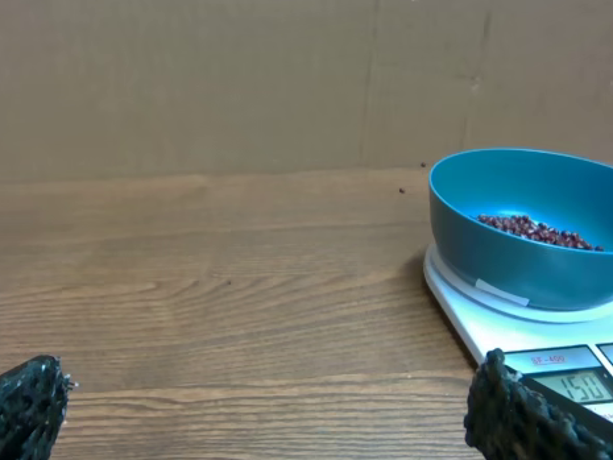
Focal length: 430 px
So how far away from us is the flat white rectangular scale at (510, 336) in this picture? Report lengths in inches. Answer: Looks like 12.1in.
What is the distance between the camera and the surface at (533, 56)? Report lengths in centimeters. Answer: Approximately 58.1cm.
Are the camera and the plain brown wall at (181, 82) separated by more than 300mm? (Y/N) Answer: Y
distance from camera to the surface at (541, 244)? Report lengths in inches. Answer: Maybe 10.5in.
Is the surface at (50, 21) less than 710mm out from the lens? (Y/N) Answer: Y
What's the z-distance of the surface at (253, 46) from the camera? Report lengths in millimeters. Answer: Roughly 528mm from the viewpoint.
